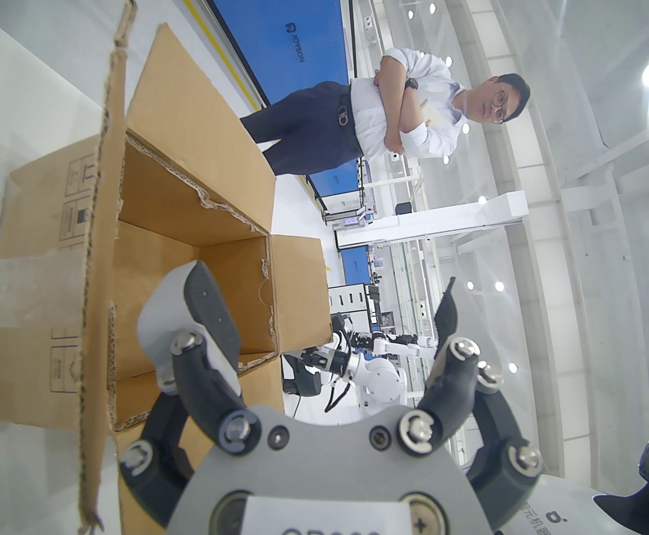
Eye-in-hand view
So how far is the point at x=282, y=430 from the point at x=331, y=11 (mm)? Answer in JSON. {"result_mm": 2705}
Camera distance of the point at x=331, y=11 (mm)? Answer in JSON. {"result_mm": 1794}
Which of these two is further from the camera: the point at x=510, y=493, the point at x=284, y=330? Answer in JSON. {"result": "point at x=284, y=330"}
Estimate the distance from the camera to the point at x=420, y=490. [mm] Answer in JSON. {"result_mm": 51}
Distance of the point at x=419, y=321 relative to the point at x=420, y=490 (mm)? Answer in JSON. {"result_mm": 6438}
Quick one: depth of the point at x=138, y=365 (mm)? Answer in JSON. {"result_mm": 327}
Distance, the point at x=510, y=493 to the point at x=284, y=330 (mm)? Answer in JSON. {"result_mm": 420}
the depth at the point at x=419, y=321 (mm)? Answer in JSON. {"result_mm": 5976}
